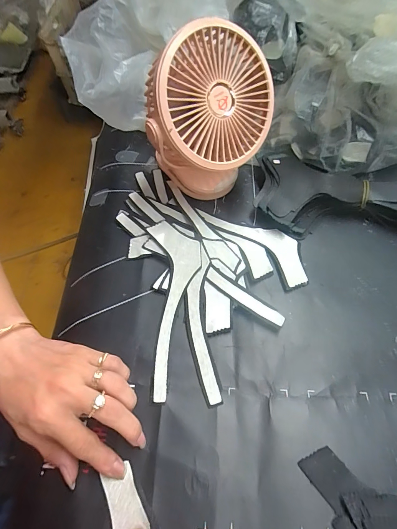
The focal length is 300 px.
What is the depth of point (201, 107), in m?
0.271
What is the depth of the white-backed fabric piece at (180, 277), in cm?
30.8
